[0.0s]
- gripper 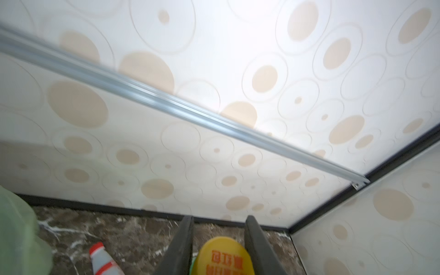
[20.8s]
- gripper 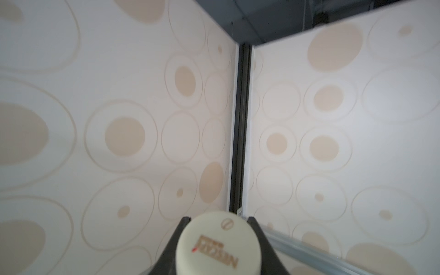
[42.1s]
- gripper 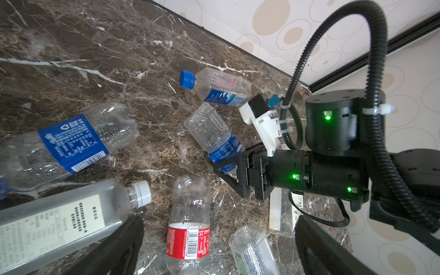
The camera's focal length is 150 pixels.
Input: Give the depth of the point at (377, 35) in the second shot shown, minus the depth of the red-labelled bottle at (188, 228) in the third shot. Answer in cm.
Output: 11.1 cm
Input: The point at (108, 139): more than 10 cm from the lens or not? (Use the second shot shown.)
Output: Yes
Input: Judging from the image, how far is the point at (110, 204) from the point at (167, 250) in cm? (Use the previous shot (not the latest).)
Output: 22.1 cm
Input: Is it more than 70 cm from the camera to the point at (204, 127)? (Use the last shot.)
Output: No
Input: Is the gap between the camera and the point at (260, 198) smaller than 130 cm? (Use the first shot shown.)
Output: Yes
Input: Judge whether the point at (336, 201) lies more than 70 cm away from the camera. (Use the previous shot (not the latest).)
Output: No
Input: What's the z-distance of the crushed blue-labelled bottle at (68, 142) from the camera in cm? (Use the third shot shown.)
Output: 16.4 cm
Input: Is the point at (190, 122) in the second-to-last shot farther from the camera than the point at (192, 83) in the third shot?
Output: Yes
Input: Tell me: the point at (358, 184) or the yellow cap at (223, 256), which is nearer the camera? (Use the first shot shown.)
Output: The yellow cap at (223, 256)
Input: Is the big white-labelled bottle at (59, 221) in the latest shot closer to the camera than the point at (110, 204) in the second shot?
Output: Yes
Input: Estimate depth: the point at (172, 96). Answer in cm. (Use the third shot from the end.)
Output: 32.6 cm
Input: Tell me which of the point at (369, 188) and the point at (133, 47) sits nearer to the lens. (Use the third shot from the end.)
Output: The point at (133, 47)
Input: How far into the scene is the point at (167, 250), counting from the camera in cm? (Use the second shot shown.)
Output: 6.7 cm
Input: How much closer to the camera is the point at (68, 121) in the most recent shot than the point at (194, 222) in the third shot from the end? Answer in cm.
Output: 45.0 cm
